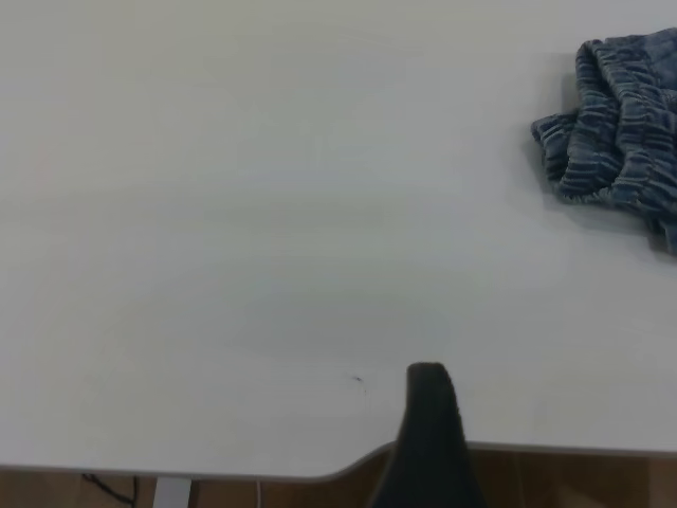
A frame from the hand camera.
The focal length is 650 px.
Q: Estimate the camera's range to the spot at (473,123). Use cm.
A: 52.7 centimetres.
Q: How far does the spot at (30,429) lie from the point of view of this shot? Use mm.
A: 430 millimetres.
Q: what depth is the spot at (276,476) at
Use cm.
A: 39.8 centimetres.
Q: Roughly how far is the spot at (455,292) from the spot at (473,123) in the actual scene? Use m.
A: 0.156 metres.
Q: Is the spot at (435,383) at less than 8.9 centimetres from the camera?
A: No.
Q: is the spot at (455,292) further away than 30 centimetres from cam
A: Yes.
